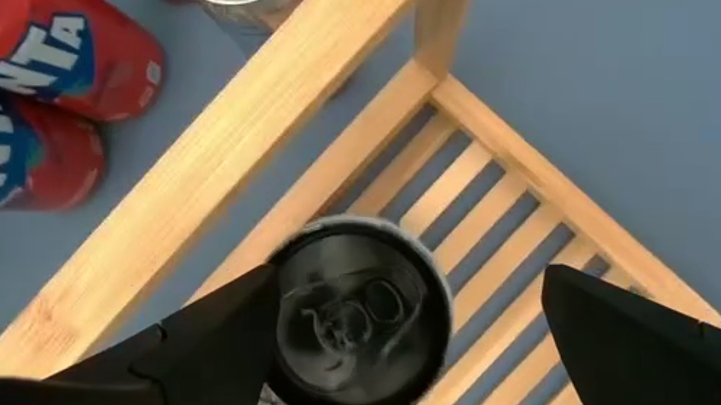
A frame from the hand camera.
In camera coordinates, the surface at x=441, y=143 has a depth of 27.8 centimeters.
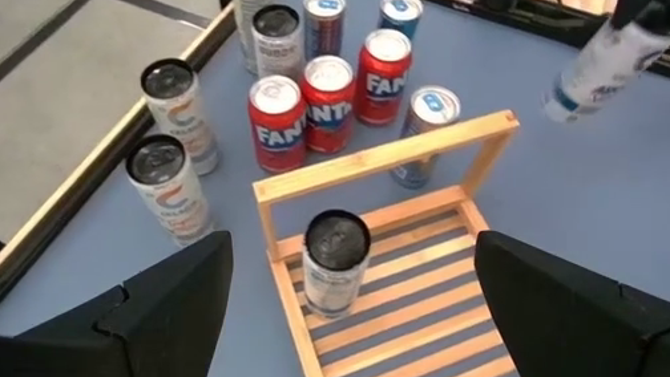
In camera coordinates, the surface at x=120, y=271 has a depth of 47.8 centimeters.
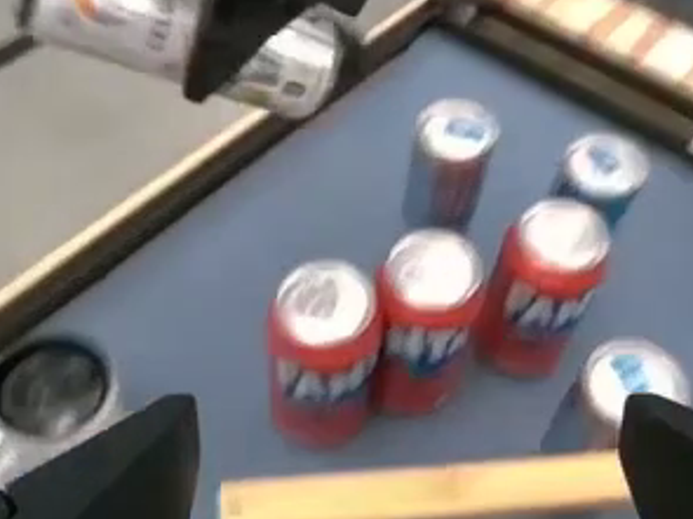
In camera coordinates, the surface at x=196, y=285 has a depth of 56.2 centimeters.
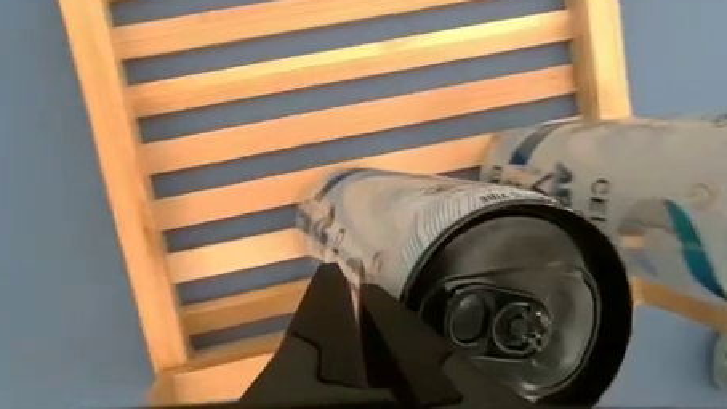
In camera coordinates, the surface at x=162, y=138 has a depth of 23.4 centimeters.
